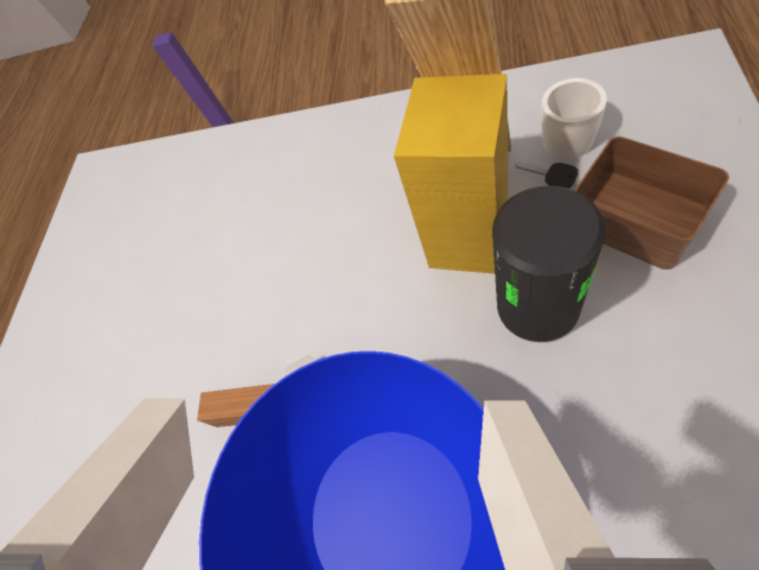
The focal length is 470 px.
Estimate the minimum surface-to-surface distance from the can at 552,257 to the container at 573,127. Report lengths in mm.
around 120 mm
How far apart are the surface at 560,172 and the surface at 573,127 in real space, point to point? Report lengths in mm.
around 45 mm
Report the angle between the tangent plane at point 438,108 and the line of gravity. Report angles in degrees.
around 90°
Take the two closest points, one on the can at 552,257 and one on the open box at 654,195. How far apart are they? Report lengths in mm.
around 46 mm
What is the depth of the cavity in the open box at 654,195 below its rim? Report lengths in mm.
around 44 mm
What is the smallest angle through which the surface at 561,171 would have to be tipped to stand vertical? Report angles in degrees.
around 89°
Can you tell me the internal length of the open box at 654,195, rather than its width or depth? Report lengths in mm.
around 89 mm
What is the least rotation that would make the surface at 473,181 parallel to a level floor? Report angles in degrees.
around 90°
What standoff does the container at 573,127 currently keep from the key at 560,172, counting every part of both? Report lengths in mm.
around 6 mm
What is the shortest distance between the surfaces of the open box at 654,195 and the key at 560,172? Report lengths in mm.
around 16 mm
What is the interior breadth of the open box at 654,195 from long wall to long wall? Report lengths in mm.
around 70 mm
